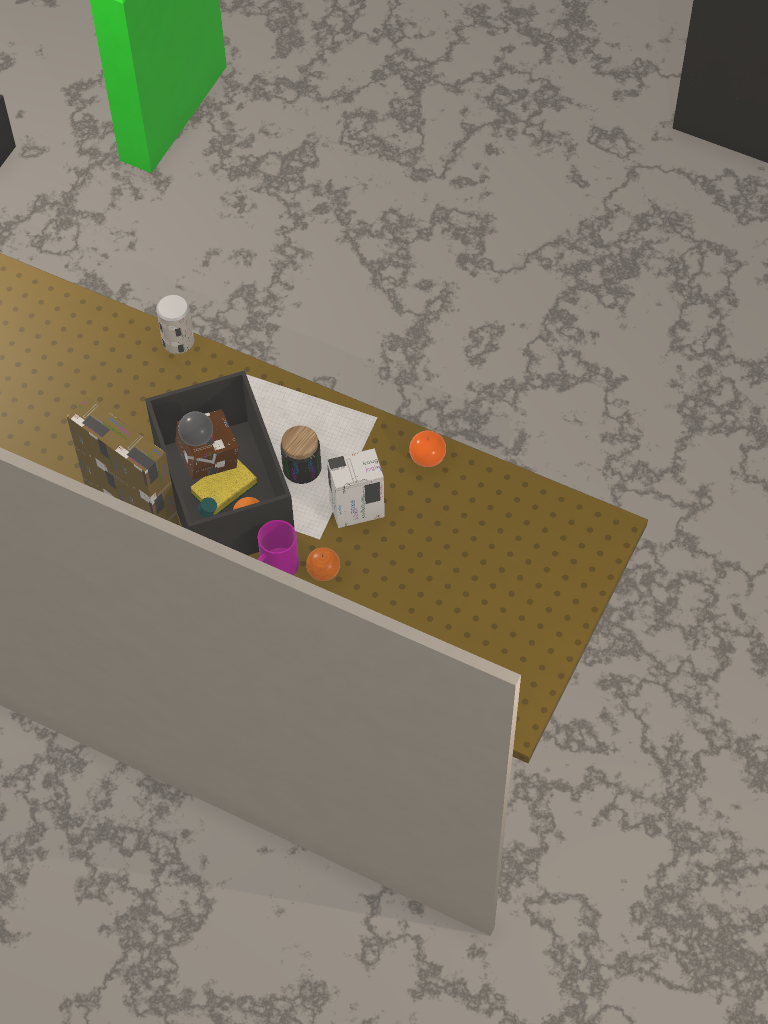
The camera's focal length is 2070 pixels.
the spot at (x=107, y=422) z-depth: 13 feet.
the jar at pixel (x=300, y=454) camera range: 13 feet.
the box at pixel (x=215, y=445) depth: 13 feet.
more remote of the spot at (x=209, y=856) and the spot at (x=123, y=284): The spot at (x=123, y=284).
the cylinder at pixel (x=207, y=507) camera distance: 13 feet.
